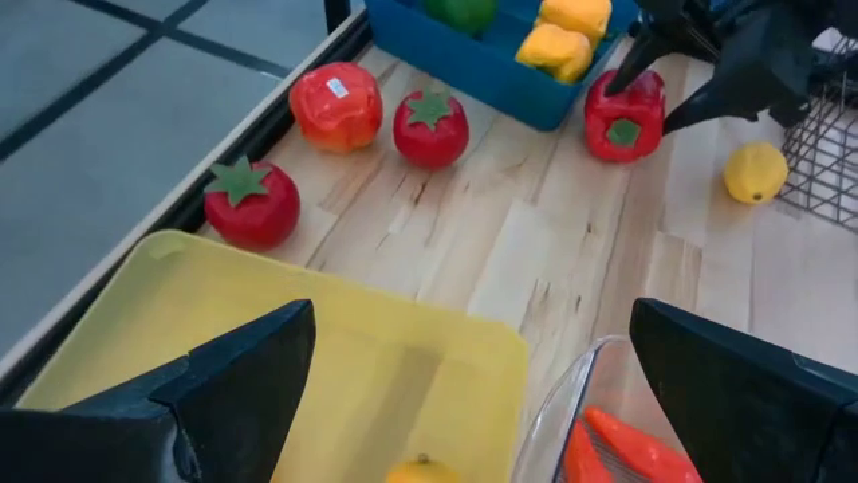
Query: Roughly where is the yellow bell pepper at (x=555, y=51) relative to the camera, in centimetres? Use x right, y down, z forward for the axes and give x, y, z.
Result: 11.7, -18.5, 41.3
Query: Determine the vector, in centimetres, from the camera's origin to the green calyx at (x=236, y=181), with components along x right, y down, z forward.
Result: -14.0, -4.5, 30.7
